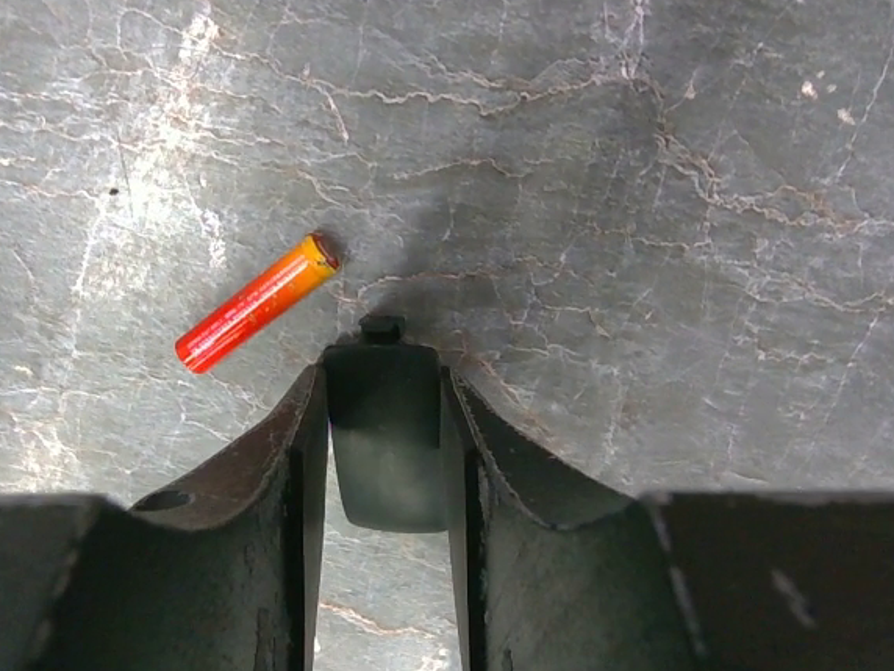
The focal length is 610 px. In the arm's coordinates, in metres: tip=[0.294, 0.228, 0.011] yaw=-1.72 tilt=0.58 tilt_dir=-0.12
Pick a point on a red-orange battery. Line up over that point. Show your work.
Red-orange battery: pixel (310, 265)
Spot straight below the gripper: (383, 380)
Gap right in the picture ≈ -0.016 m
Gap up in the picture ≈ 0.030 m
Picture right, in the arm's axes = (cos(yaw), sin(yaw)) = (cos(-1.72), sin(-1.72)) = (-0.149, -0.989)
Picture up, in the arm's axes = (-sin(yaw), cos(yaw)) = (0.989, -0.149)
Move = gap right × picture right + gap up × picture up = -0.016 × (-0.149, -0.989) + 0.030 × (0.989, -0.149) = (0.032, 0.011) m
Goal = tip + move = (0.294, 0.228) + (0.032, 0.011) = (0.326, 0.239) m
Length of the move = √(0.032² + 0.011²) = 0.034 m
Lined up to begin with (within 0.02 m)? 0.034 ≥ 0.02, so no
